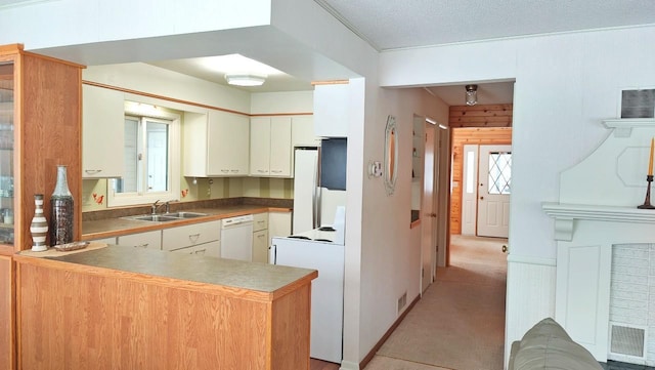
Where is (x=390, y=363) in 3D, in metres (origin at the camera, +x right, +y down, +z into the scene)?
(0.47, 1.34, 3.51)

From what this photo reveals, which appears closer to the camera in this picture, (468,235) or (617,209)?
(617,209)

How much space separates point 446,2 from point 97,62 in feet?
6.91

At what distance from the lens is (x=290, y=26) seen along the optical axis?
2.18 m

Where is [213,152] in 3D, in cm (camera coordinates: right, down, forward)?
(-131, -38, 538)

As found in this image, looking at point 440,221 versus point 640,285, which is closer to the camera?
point 640,285

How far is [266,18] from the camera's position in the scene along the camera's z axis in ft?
6.58

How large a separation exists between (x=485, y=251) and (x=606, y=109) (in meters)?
5.68

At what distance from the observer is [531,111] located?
3045 mm

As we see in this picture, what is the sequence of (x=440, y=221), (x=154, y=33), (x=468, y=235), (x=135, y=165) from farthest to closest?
(x=468, y=235), (x=440, y=221), (x=135, y=165), (x=154, y=33)

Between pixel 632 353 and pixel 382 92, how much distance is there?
2363 mm

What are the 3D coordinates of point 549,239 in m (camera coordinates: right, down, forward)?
(1.43, 0.35, 3.03)

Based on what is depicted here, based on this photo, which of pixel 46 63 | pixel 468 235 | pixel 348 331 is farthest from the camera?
pixel 468 235

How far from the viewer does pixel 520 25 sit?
2.81 metres

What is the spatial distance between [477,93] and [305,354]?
385 cm

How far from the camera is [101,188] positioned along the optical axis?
4.33 m

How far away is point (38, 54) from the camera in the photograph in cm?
269

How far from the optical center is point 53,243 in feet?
9.02

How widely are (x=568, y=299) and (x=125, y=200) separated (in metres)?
3.94

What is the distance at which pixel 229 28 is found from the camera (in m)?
2.07

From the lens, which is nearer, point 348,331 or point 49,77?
point 49,77

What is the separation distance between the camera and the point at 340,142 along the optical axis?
3568 millimetres

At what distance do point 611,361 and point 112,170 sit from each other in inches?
156
